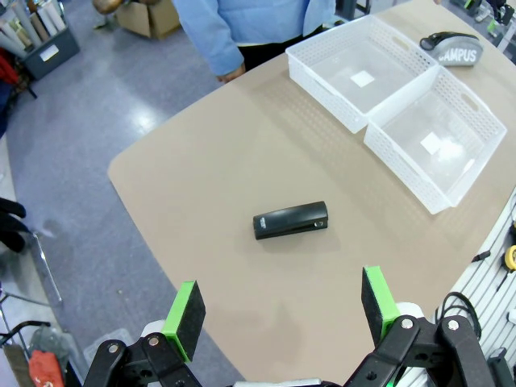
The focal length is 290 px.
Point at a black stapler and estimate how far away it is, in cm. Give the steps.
Position in the image: (290, 220)
Opposite edges: (253, 227), (327, 214)
Apparent span = sqrt((327 - 253)**2 + (227 - 214)**2) = 75 px
True span ~ 11.4 cm
Depth = focal length * true span / apparent span = 290 * 11.4 / 75 = 44.1 cm
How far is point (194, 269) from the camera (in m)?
0.45
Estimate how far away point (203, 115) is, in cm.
56.4
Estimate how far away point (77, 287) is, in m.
1.31
